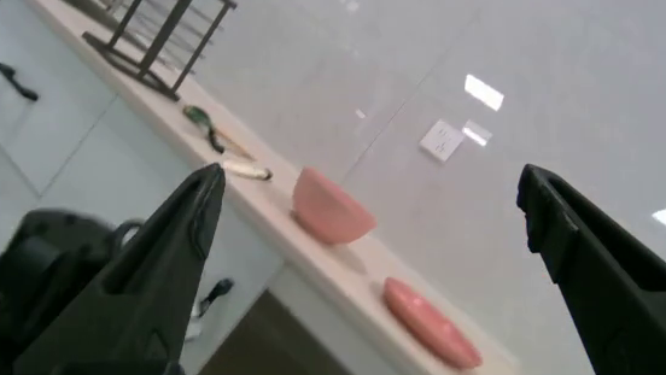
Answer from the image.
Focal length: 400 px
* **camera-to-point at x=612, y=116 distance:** 35 inches
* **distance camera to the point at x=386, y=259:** 35 inches
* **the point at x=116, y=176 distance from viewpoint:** 23 inches
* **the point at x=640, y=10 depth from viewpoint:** 35 inches
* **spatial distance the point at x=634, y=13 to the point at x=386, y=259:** 32 inches
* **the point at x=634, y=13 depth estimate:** 35 inches
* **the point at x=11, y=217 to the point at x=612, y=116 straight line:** 48 inches
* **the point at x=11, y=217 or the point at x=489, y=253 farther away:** the point at x=489, y=253
